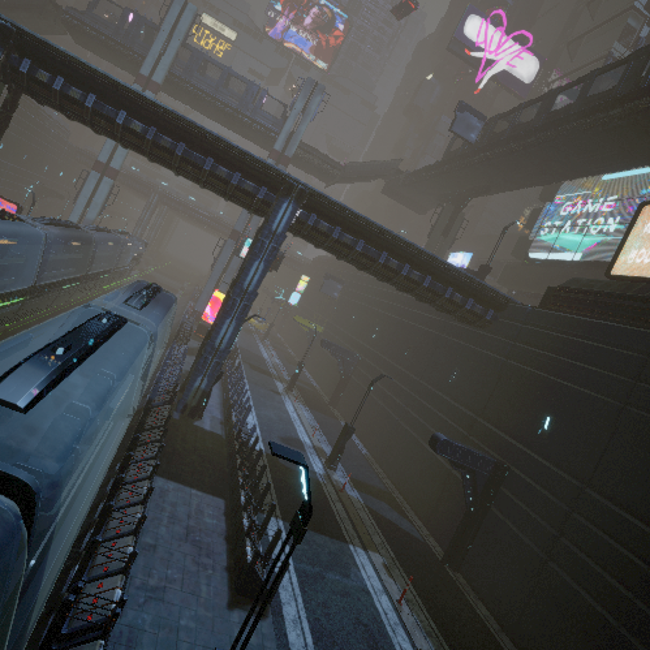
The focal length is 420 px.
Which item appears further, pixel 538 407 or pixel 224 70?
pixel 224 70

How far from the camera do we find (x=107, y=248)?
31.6 meters

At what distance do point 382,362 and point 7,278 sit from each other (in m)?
24.0

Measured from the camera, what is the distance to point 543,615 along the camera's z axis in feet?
51.3

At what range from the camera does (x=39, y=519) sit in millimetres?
5525

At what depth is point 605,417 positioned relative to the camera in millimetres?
16115

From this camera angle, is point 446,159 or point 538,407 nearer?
point 538,407

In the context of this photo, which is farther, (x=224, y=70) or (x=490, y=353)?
(x=224, y=70)

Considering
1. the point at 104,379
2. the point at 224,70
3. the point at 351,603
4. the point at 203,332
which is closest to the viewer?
the point at 104,379

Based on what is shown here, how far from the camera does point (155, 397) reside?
1903 centimetres

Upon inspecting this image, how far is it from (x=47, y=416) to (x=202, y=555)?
6047 mm

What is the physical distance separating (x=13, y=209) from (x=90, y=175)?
22208 mm

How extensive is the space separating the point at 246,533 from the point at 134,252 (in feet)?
130

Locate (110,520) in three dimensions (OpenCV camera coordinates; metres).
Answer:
(-5.51, 4.92, 10.67)

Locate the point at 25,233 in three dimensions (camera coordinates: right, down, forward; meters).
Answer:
(-13.98, -4.27, 18.01)

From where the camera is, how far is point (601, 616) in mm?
13994

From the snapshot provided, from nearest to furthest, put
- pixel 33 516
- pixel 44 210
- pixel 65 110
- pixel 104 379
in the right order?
pixel 33 516
pixel 104 379
pixel 65 110
pixel 44 210

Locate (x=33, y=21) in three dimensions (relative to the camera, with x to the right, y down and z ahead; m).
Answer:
(-27.98, -29.12, 35.34)

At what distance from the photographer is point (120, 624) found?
8753 mm

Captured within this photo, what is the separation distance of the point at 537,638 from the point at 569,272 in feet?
88.0

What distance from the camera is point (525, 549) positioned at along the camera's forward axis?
16833 millimetres

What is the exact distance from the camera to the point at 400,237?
19904 mm

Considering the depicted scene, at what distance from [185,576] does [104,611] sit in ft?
9.75
